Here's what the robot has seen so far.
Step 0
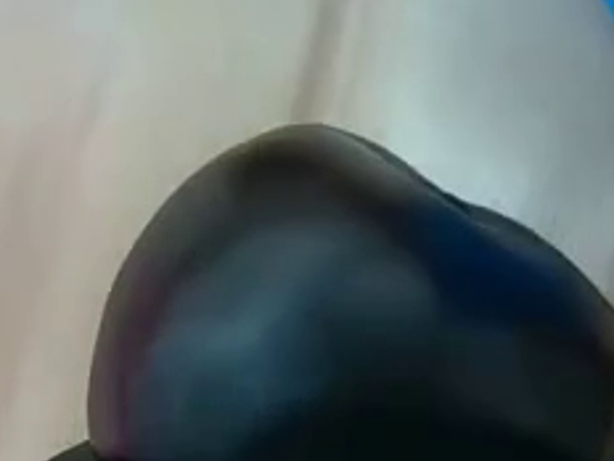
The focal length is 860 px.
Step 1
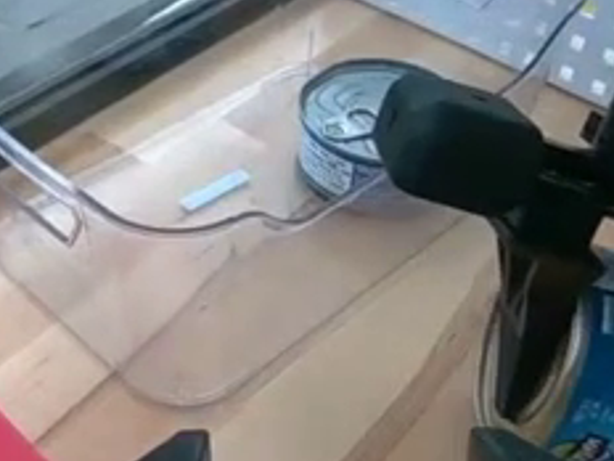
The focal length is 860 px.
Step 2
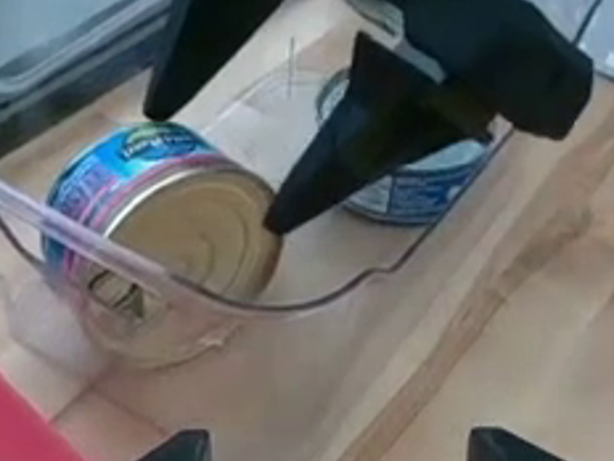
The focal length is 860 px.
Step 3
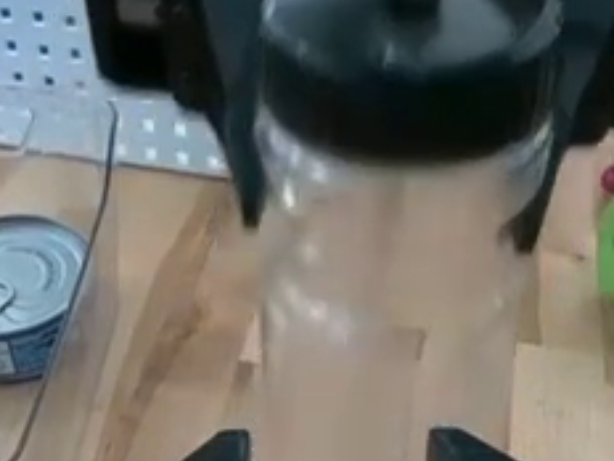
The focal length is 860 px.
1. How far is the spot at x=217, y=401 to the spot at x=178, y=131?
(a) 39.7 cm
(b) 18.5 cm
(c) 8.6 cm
(b)
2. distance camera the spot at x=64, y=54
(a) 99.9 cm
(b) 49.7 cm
(b)
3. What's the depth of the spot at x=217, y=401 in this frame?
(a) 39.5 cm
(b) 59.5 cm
(a)
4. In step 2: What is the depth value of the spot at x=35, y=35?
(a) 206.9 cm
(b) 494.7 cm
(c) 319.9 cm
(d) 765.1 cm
(a)
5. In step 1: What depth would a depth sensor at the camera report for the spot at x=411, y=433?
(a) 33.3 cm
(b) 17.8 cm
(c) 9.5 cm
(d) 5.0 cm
(a)
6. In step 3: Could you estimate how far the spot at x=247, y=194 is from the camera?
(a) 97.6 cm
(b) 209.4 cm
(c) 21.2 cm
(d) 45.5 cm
(c)
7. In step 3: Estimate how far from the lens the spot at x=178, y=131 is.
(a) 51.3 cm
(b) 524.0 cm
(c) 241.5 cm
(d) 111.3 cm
(a)
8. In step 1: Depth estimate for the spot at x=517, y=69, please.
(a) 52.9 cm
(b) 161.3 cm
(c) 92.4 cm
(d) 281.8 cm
(a)
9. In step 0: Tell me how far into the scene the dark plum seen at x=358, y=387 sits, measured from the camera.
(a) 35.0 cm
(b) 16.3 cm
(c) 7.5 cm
(c)
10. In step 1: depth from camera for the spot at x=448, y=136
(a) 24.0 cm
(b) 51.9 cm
(a)
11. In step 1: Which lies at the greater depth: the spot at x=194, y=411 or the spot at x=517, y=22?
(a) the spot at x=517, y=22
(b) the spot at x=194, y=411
(a)
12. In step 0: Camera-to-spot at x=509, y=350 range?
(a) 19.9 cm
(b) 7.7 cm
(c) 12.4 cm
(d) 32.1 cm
(b)
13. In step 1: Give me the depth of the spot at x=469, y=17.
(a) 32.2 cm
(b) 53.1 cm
(b)
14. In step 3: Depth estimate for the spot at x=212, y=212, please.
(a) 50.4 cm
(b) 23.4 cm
(a)
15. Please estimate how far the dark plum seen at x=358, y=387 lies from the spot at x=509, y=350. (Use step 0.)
1.4 cm
